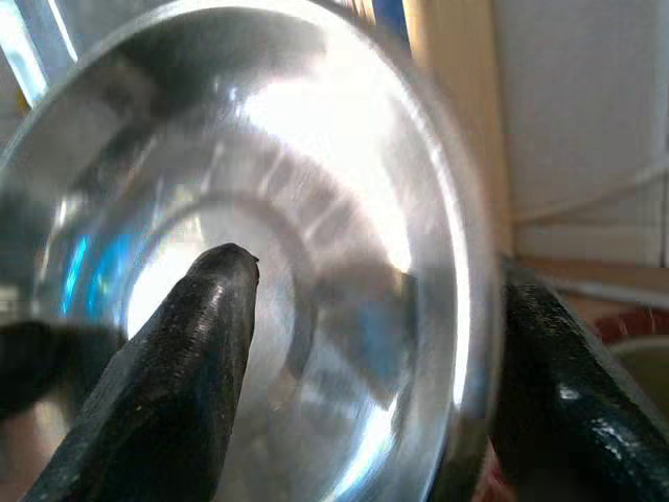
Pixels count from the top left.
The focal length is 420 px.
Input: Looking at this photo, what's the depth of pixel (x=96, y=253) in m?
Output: 0.152
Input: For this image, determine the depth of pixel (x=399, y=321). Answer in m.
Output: 0.098
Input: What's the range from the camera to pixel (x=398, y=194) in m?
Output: 0.096
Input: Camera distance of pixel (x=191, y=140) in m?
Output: 0.144
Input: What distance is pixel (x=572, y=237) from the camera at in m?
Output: 0.399
